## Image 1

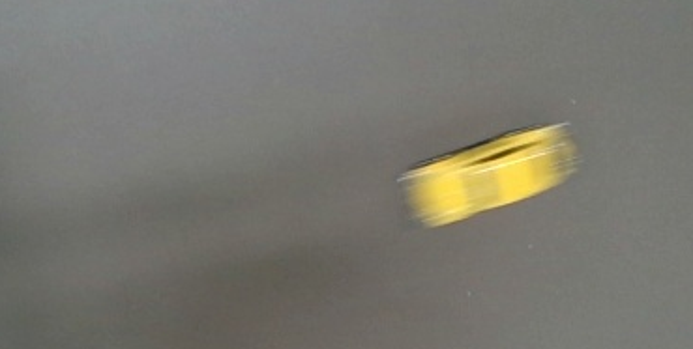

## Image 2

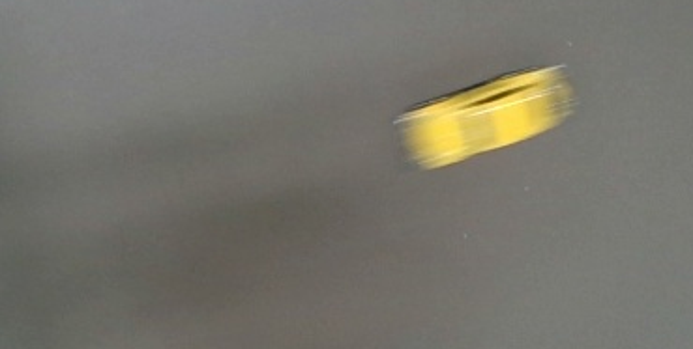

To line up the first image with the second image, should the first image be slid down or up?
up
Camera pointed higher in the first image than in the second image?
yes
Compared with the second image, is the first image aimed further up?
yes
